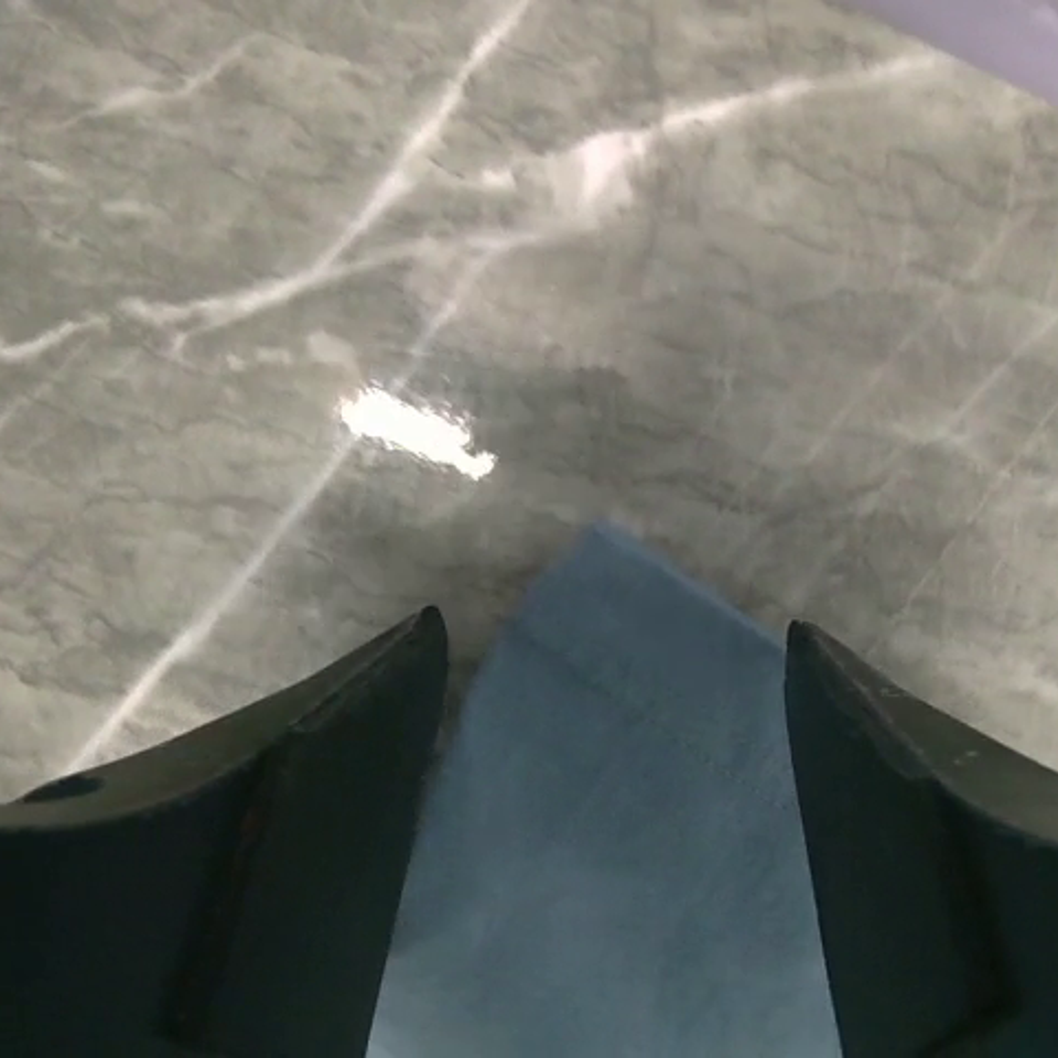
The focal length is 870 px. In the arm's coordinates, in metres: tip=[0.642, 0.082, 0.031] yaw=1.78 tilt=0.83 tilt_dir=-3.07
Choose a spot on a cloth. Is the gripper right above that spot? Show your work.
Cloth: pixel (609, 904)
Where the gripper would land: (608, 629)
Offset right in the image ≈ 0.001 m
Offset up in the image ≈ -0.053 m
Image right, in the arm's axes = (cos(yaw), sin(yaw)) = (cos(1.78), sin(1.78)) = (-0.208, 0.978)
Image up, in the arm's axes = (-sin(yaw), cos(yaw)) = (-0.978, -0.208)
Move = offset right × image right + offset up × image up = 0.001 × (-0.208, 0.978) + (-0.053) × (-0.978, -0.208) = (0.052, 0.012) m
New position = tip + move = (0.642, 0.082) + (0.052, 0.012) = (0.694, 0.094) m
Length of the move = √(0.052² + 0.012²) = 0.053 m
Lined up (within 0.02 m)? 0.053 ≥ 0.02, so no
